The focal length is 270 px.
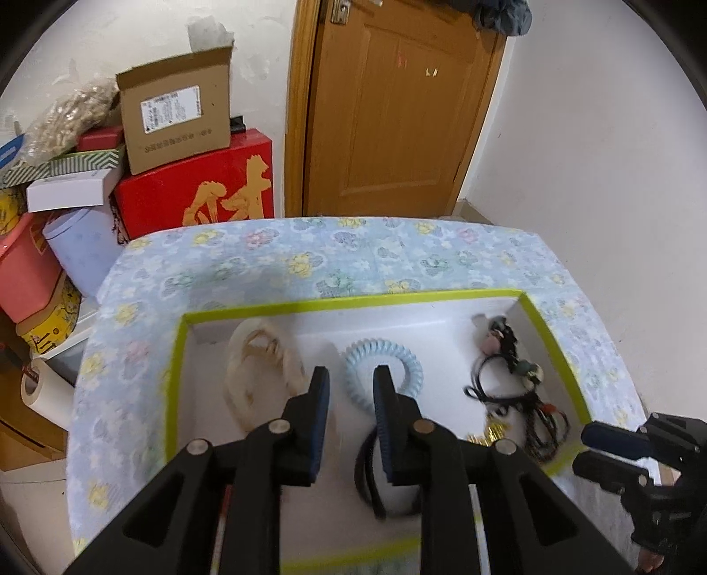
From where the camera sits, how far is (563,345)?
0.728ft

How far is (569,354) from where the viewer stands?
0.215 meters

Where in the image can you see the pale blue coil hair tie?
(382, 357)

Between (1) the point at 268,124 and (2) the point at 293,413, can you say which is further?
(1) the point at 268,124

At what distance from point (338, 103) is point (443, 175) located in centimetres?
66.8

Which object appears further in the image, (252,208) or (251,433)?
(252,208)

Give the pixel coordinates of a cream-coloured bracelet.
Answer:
[261,367]

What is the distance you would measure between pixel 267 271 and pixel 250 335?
9.9cm

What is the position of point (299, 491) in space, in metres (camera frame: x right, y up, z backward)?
(-0.028, -0.106, -0.125)

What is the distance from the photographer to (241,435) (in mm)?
142

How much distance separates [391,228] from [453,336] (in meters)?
0.147

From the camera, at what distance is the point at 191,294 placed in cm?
20.5

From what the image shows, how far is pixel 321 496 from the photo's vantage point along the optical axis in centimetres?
12.5

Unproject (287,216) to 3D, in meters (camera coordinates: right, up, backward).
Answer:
(-0.220, 0.308, -0.913)

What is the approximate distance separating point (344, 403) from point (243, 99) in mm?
776

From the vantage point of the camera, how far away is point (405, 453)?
0.230 feet

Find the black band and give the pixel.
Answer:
(367,469)

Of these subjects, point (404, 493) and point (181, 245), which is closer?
point (404, 493)

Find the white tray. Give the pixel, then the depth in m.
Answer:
(555, 350), 0.179 m

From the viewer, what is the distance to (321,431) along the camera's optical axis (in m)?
0.083

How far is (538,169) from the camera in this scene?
0.886 meters
